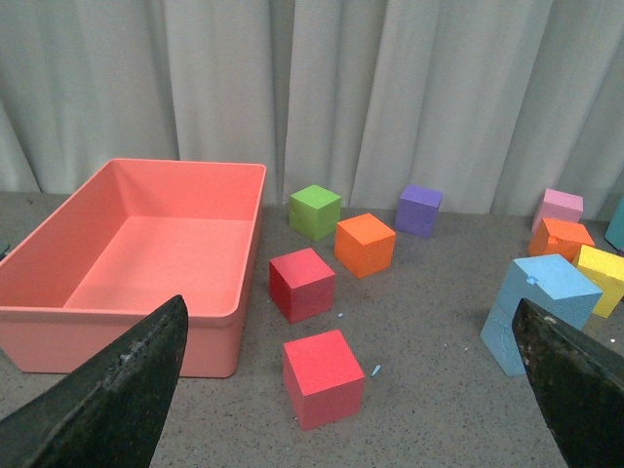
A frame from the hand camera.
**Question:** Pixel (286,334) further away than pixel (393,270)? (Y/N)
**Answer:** N.

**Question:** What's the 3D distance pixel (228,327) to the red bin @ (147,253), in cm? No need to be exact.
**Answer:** About 29 centimetres.

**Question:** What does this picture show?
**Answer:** It shows a robot gripper's view of colourful blocks and an open bin on a dark grey surface in front of a curtain.

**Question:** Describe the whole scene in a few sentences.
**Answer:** An empty salmon-pink bin sits on a dark grey surface, with blocks in several colours, including red, orange, green, purple and blue, spread out to its right. A pale grey curtain hangs behind them. Two dark gripper fingers reach in from the lower left and lower right.

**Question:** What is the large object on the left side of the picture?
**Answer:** It is an empty, salmon-pink open bin.

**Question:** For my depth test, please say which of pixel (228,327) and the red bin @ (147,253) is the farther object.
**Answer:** The red bin @ (147,253).

